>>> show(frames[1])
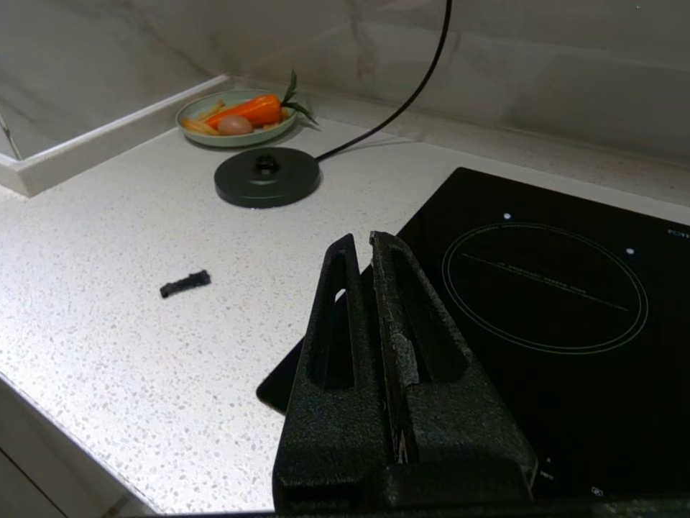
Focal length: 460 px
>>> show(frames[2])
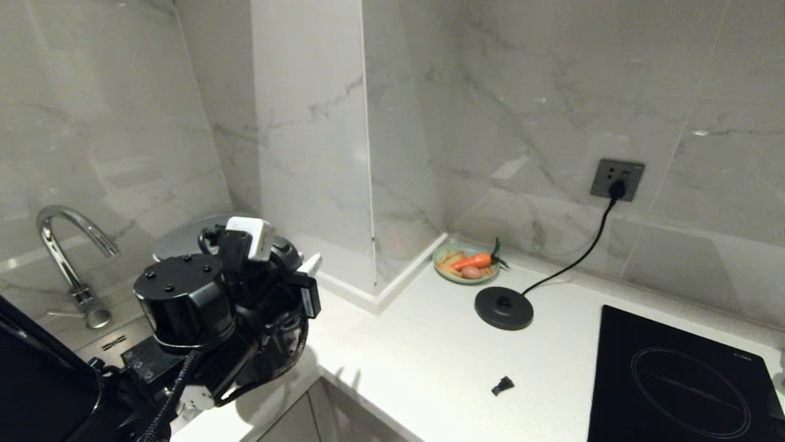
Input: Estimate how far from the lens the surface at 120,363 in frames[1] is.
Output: 0.394m.
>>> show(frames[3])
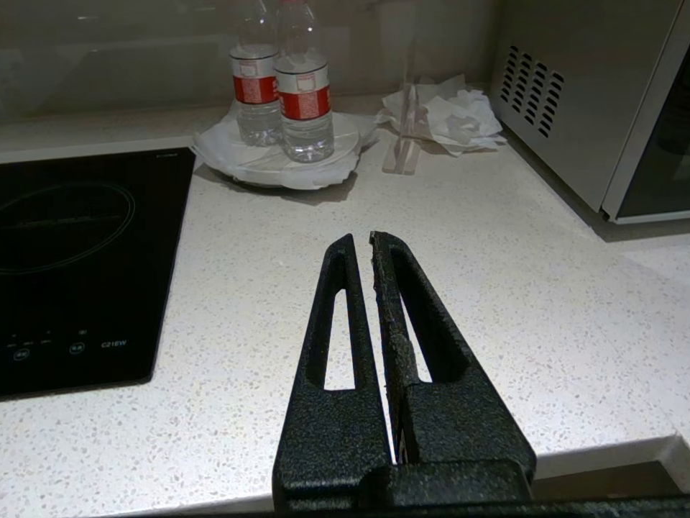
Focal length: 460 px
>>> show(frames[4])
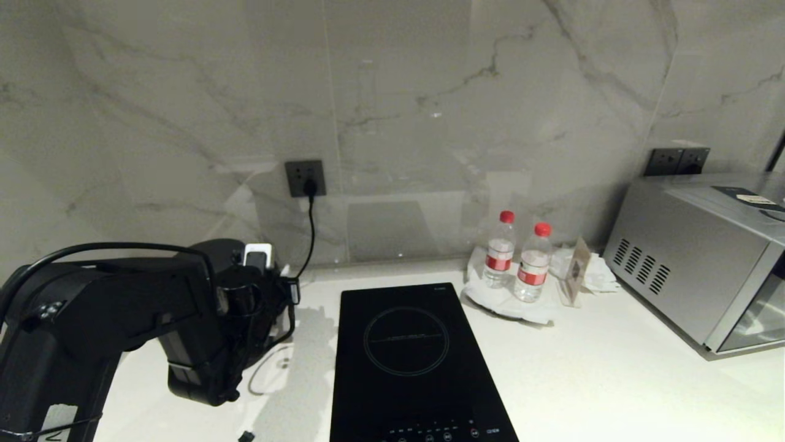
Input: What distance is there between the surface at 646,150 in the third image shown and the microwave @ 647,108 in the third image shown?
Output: 0.039m.
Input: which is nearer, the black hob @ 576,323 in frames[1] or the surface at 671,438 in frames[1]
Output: The surface at 671,438 in frames[1].
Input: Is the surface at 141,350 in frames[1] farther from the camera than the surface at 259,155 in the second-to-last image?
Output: No.
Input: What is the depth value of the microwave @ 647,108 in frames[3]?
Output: 0.440m.
